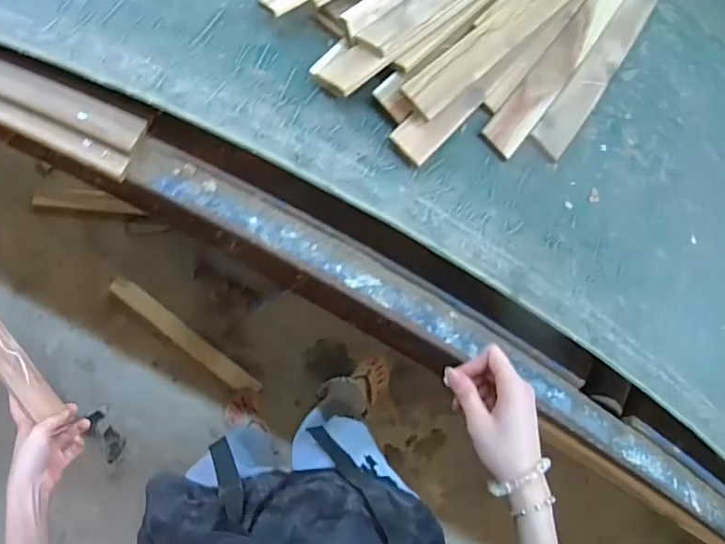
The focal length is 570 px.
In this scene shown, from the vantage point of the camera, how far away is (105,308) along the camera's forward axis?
121.9 centimetres

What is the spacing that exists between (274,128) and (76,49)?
0.233 m

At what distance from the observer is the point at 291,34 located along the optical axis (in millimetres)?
618

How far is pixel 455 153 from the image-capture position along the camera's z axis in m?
0.631

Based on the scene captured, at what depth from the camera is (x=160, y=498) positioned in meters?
0.478

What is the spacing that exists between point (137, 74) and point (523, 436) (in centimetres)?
49.8

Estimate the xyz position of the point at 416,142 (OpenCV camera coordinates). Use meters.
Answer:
(0.063, -0.134, 0.595)

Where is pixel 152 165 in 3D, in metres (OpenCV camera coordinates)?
(-0.219, -0.116, 0.572)

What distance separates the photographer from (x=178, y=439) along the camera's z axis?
1.214 meters

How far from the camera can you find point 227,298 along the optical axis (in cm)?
128.9

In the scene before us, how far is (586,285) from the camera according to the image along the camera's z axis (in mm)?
645

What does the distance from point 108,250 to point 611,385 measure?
1.089m

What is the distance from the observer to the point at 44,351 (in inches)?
46.11

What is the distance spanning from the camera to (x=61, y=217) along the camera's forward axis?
4.019 feet

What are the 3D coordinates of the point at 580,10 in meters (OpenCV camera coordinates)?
(0.333, -0.348, 0.698)
